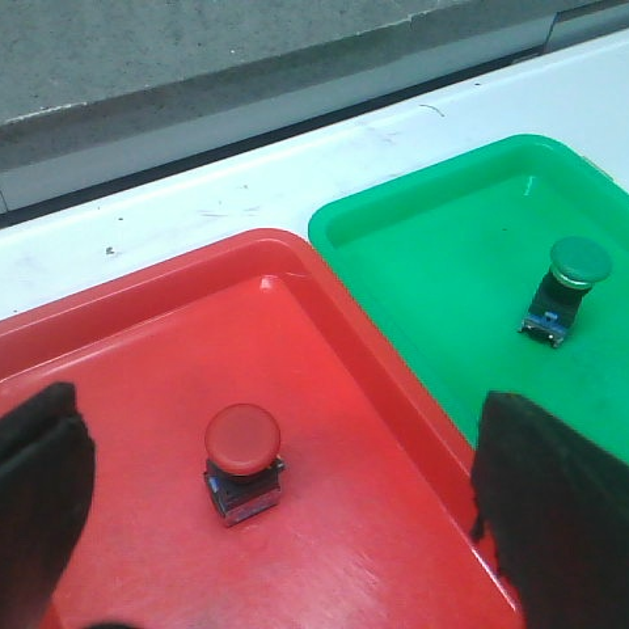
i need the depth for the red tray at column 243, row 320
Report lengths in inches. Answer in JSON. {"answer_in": 18.1}
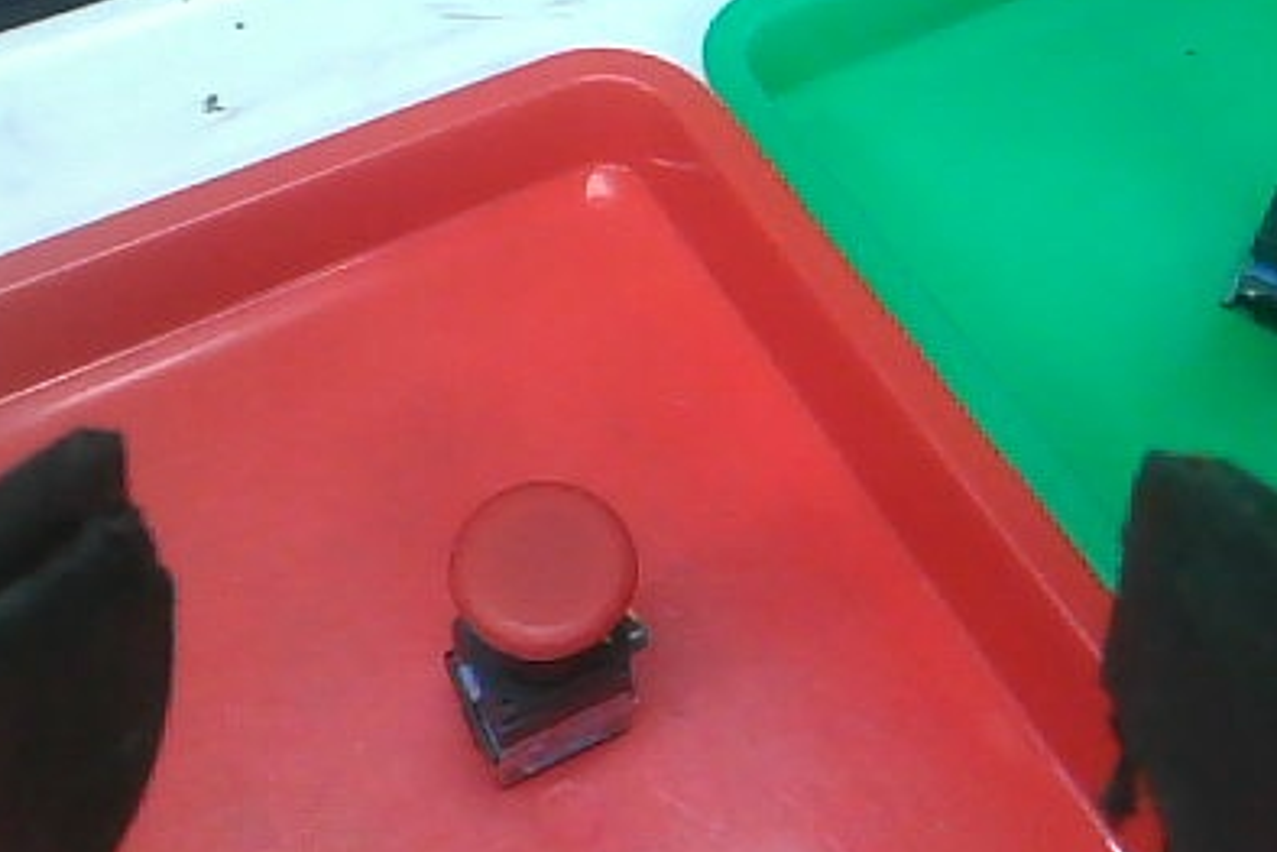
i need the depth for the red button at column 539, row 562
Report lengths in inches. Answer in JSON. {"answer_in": 12.6}
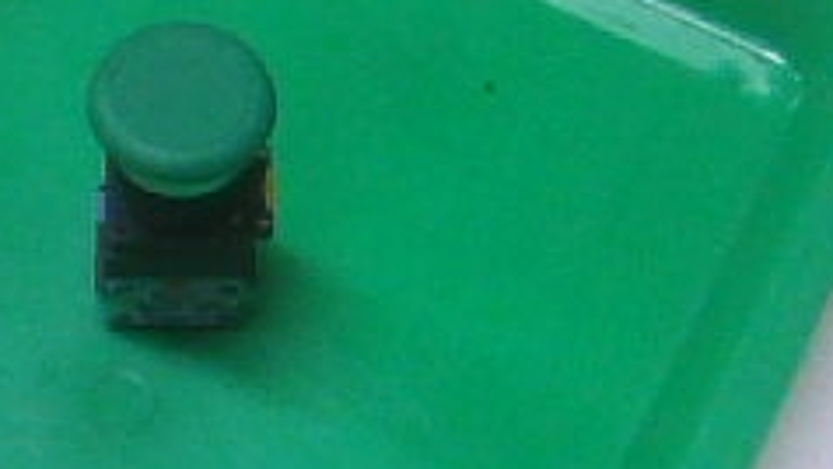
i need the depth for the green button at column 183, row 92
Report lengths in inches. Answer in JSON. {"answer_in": 13.4}
